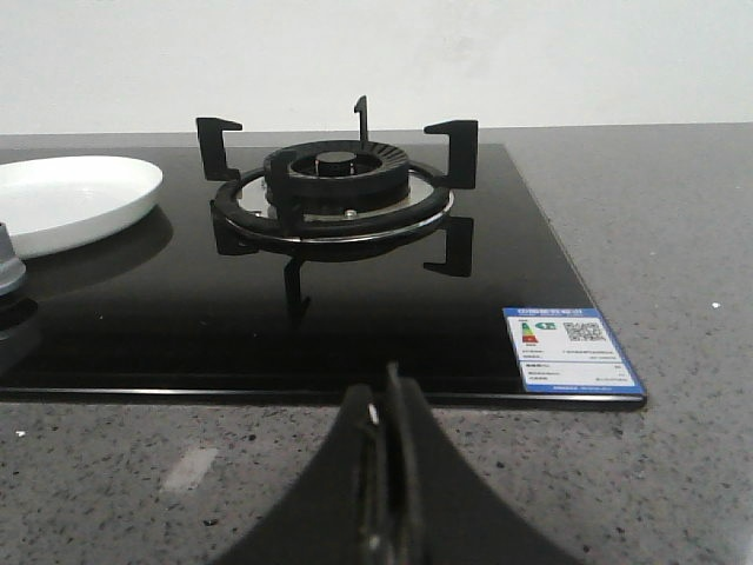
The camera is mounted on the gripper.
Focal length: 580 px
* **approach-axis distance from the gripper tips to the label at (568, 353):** 12.5 centimetres.
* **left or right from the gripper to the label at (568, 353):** Right.
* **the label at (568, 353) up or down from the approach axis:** Down.
